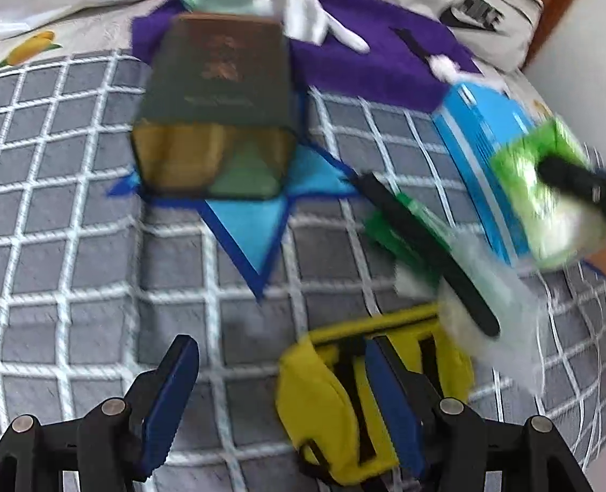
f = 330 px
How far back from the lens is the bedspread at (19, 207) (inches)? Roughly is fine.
6
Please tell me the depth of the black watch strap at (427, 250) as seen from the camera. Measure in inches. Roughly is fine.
7
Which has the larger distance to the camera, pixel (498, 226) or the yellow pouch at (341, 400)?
pixel (498, 226)
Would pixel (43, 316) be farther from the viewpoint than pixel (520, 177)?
Nope
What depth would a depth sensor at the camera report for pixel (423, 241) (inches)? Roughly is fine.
7
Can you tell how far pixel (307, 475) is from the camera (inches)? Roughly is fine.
5
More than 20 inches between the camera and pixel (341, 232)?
Nope
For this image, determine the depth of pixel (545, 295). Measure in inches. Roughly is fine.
9
